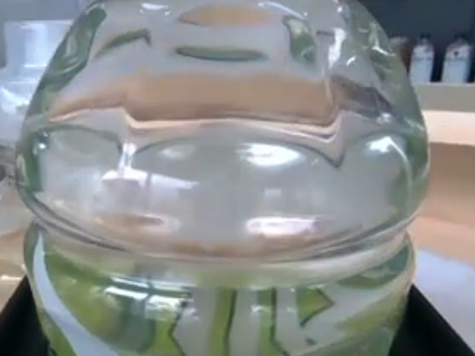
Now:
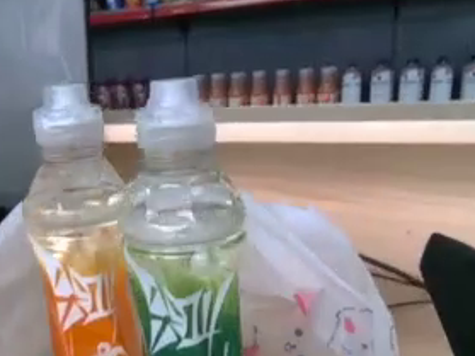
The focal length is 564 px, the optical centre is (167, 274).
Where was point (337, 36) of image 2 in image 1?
[409, 3]
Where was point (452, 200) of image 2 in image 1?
out of view
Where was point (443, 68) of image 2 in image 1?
out of view
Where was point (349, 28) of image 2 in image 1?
out of view
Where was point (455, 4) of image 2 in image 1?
out of view
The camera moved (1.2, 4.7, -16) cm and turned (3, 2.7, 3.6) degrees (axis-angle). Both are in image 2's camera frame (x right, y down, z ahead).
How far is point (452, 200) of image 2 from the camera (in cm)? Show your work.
In image 1: out of view, so can't triangulate
Depth by eye ≈ 54.7 cm
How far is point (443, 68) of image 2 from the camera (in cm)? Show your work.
In image 1: out of view, so can't triangulate
Depth by eye ≈ 158.9 cm
